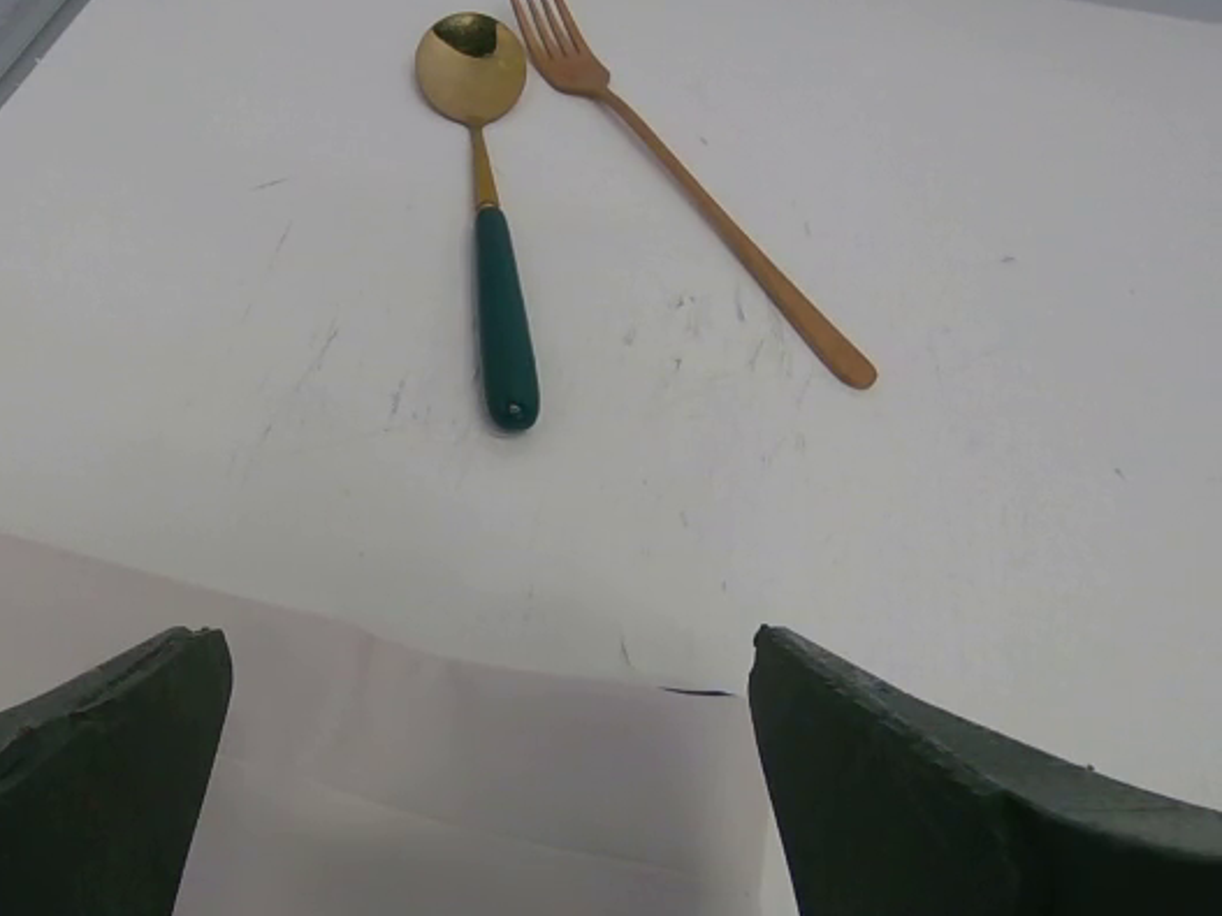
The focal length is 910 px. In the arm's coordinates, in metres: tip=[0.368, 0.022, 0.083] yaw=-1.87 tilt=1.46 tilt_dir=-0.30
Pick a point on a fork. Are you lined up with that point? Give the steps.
Fork: pixel (559, 49)
Where the gripper would land if lowered vertically: (463, 778)
Offset right in the picture: about 0.029 m
Offset up in the picture: about 0.278 m
Picture right, in the arm's axes = (cos(yaw), sin(yaw)) = (cos(-1.87), sin(-1.87)) = (-0.295, -0.956)
Picture up, in the arm's axes = (-sin(yaw), cos(yaw)) = (0.956, -0.295)
Move = offset right * picture right + offset up * picture up = 0.029 * (-0.295, -0.956) + 0.278 * (0.956, -0.295) = (0.257, -0.110) m
Target = tip + move = (0.368, 0.022) + (0.257, -0.110) = (0.625, -0.088) m
Distance to move = sqrt(0.257^2 + (-0.110)^2) = 0.280 m
Lined up (within 0.02 m)? 0.280 >= 0.02, so no
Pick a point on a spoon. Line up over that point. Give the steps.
Spoon: pixel (471, 56)
Where the gripper would land if lowered vertically: (463, 778)
Offset right in the picture: about -0.005 m
Offset up in the picture: about 0.247 m
Picture right, in the arm's axes = (cos(yaw), sin(yaw)) = (cos(-1.87), sin(-1.87)) = (-0.295, -0.956)
Picture up, in the arm's axes = (-sin(yaw), cos(yaw)) = (0.956, -0.295)
Move = offset right * picture right + offset up * picture up = -0.005 * (-0.295, -0.956) + 0.247 * (0.956, -0.295) = (0.238, -0.068) m
Target = tip + move = (0.368, 0.022) + (0.238, -0.068) = (0.606, -0.046) m
Distance to move = sqrt(0.238^2 + (-0.068)^2) = 0.248 m
Lined up before moving (within 0.02 m)? 0.248 >= 0.02, so no
